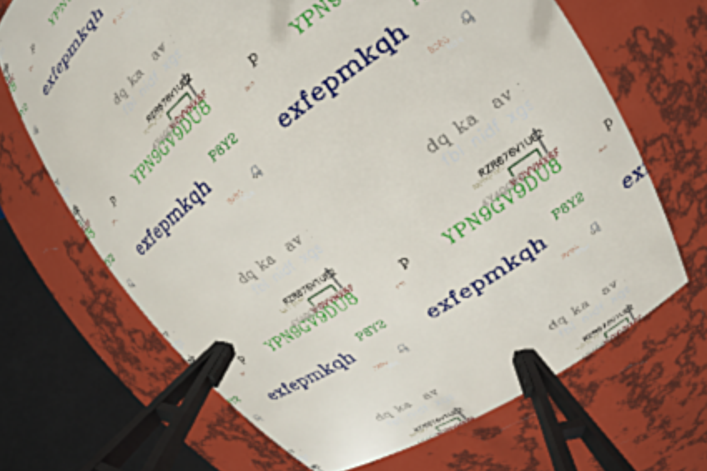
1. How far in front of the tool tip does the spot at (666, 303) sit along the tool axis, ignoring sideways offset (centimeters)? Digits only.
4.4
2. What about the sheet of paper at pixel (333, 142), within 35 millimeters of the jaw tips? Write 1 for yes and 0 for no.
0
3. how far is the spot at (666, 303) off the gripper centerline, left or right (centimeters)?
12.5 to the right
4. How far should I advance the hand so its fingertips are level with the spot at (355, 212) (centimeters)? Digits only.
4.6
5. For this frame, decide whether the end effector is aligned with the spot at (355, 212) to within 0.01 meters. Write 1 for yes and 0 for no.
0
